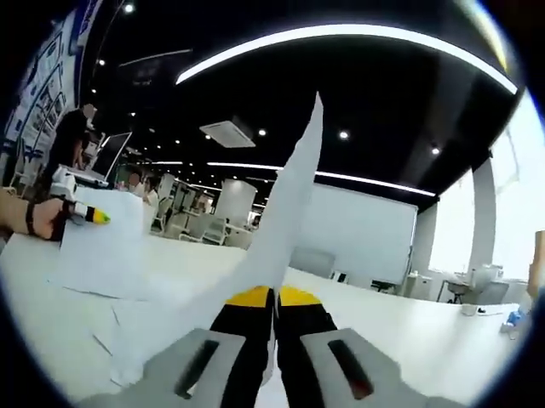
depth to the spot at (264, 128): 3.39 meters
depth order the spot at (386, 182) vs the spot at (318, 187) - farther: The spot at (386, 182)
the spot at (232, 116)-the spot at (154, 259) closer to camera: The spot at (154, 259)
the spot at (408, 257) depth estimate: 1.00 meters
